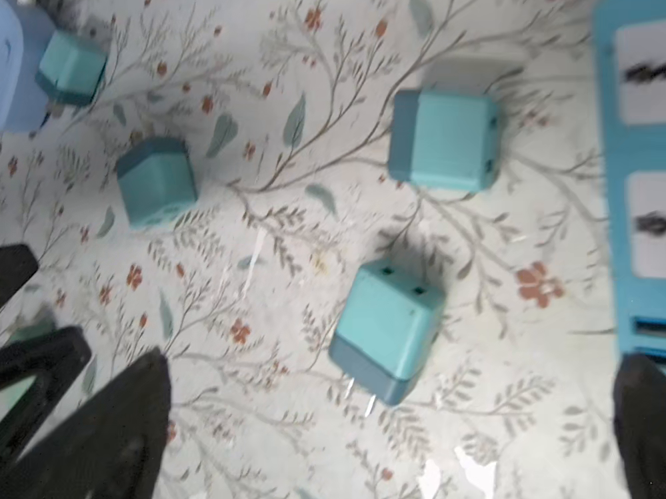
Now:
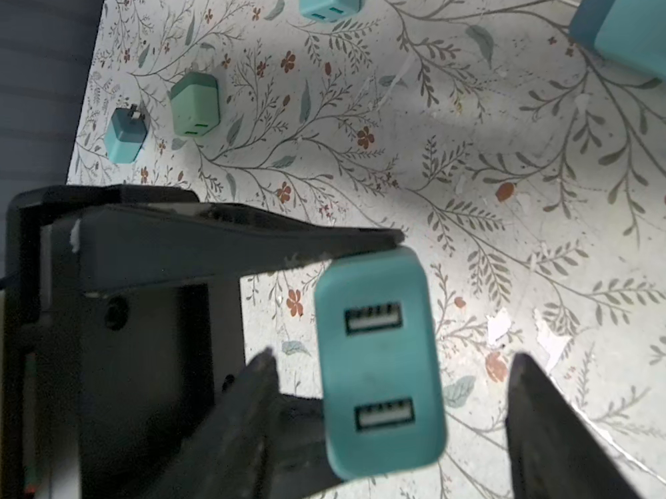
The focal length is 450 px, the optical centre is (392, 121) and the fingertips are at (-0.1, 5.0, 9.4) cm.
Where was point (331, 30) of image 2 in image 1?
[173, 228]
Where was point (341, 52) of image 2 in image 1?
[189, 248]
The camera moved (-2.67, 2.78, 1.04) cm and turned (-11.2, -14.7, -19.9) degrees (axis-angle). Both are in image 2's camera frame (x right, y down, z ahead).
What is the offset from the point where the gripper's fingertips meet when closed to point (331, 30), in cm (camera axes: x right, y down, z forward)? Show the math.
Same point in image 1: (173, 228)
Lens distortion: small, but non-square pixels can throw off triangulation
Estimated depth: about 32.9 cm
Right of the camera: about -4.4 cm
Down from the camera: about -6.2 cm
Offset = (right, down, depth) - fingertips = (-4.4, -6.2, 32.9) - (-0.1, 5.0, 9.4) = (-4.3, -11.2, 23.5) cm
Between the fingers? no
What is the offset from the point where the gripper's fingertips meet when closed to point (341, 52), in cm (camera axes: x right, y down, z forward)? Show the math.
Same point in image 1: (189, 248)
Lens distortion: small, but non-square pixels can throw off triangulation
Estimated depth: about 31.9 cm
Right of the camera: about -3.6 cm
Down from the camera: about -4.6 cm
Offset = (right, down, depth) - fingertips = (-3.6, -4.6, 31.9) - (-0.1, 5.0, 9.4) = (-3.5, -9.6, 22.5) cm
Between the fingers? no
